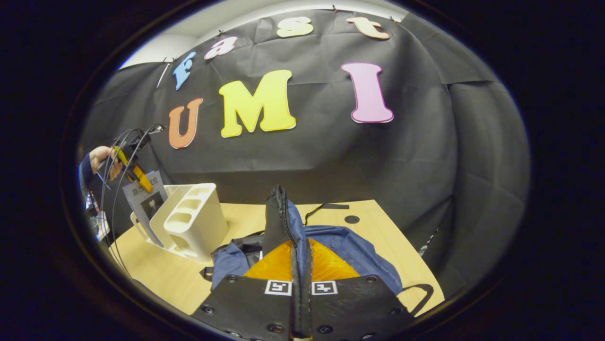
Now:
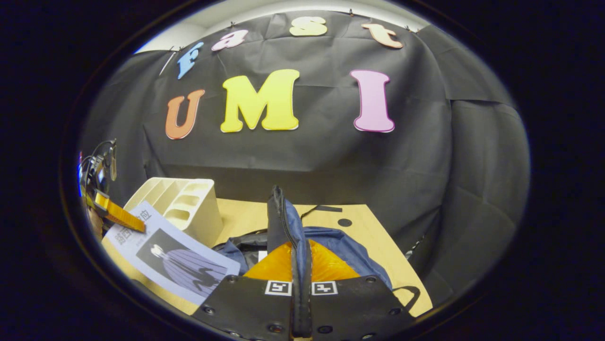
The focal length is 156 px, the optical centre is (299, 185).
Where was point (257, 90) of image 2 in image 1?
[252, 93]
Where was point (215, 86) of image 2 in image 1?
[212, 93]
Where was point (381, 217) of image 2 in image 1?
[391, 212]
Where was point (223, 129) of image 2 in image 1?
[223, 134]
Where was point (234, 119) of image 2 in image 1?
[233, 124]
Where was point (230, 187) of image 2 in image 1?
[234, 191]
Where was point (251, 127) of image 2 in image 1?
[250, 130]
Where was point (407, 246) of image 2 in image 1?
[421, 241]
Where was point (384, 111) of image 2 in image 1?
[381, 101]
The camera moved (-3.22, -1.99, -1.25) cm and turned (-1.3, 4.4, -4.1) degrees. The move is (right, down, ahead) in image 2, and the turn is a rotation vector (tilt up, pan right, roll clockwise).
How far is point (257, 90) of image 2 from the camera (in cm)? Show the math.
In image 1: (252, 93)
Lens distortion: too large to triangulate
Depth by eye ≈ 53.0 cm
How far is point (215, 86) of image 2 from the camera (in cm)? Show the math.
In image 1: (212, 93)
Lens distortion: too large to triangulate
Depth by eye ≈ 54.2 cm
